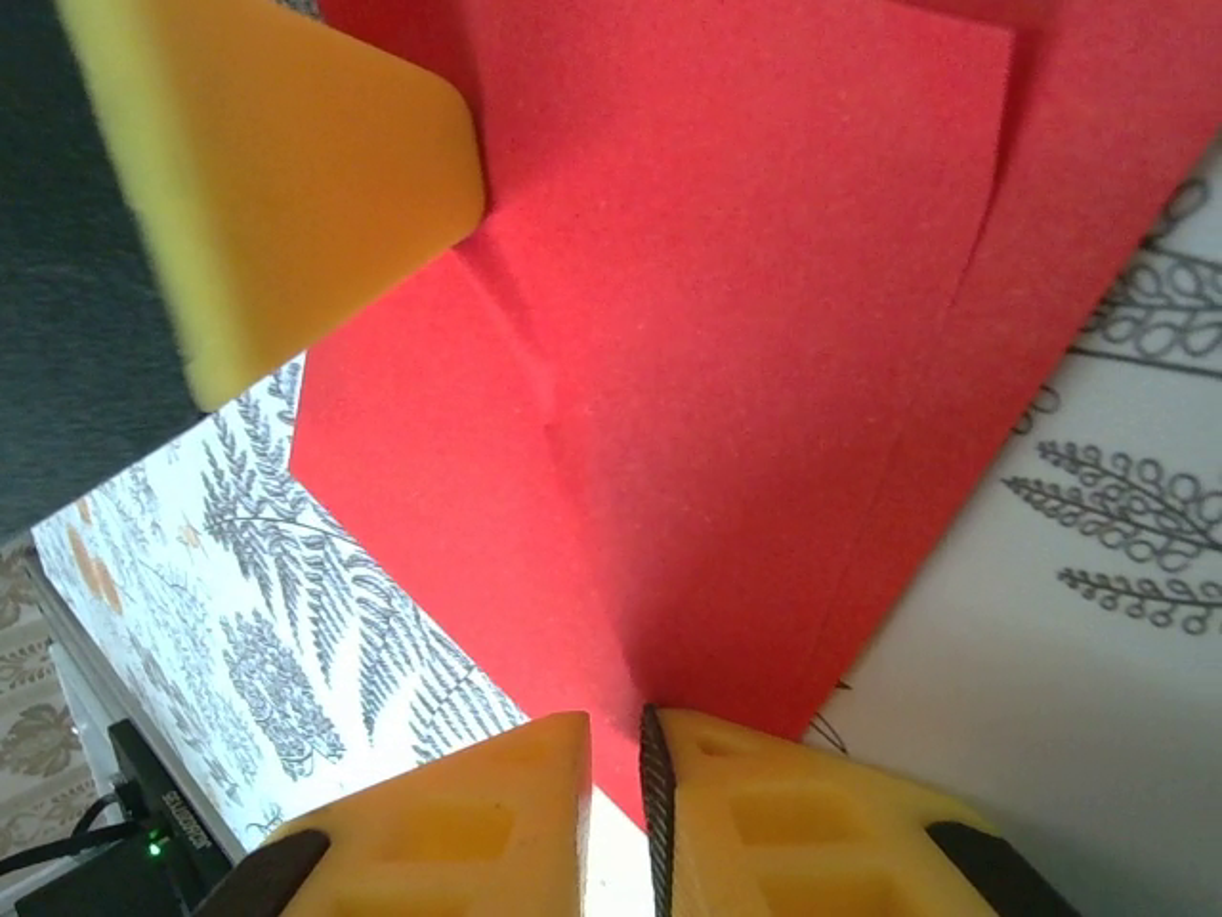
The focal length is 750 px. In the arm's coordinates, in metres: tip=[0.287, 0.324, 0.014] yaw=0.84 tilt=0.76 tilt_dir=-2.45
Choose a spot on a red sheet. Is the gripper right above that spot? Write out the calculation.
Red sheet: at (669, 428)
Where the gripper would land: (640, 731)
Error right in the image ≈ 0.005 m
Error up in the image ≈ 0.042 m
Image right, in the arm's axes = (cos(yaw), sin(yaw)) = (cos(0.84), sin(0.84)) = (0.667, 0.745)
Image up, in the arm's axes = (-sin(yaw), cos(yaw)) = (-0.745, 0.667)
Move = error right × image right + error up × image up = 0.005 × (0.667, 0.745) + 0.042 × (-0.745, 0.667) = (-0.028, 0.032) m
New position = tip + move = (0.287, 0.324) + (-0.028, 0.032) = (0.259, 0.356) m
Distance to move = √((-0.028)² + 0.032²) = 0.043 m
Lined up (within 0.02 m)? 0.043 ≥ 0.02, so no
